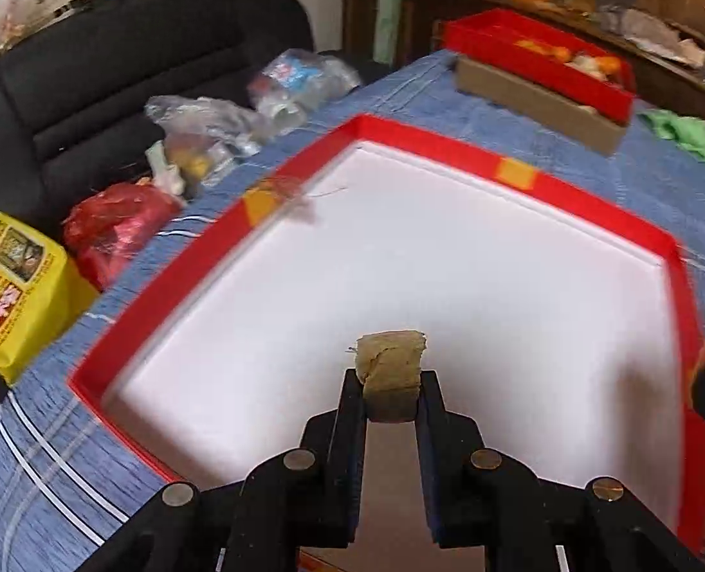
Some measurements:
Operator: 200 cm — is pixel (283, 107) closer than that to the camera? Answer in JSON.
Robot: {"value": true}
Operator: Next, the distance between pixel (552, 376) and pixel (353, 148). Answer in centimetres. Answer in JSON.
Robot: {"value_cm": 21.2}
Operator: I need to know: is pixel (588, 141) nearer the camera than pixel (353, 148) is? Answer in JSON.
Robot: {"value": false}
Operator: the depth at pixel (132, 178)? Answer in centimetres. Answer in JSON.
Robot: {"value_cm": 75.4}
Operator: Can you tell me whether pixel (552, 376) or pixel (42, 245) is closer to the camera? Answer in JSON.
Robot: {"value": "pixel (552, 376)"}
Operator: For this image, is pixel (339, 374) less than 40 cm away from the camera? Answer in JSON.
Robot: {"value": true}
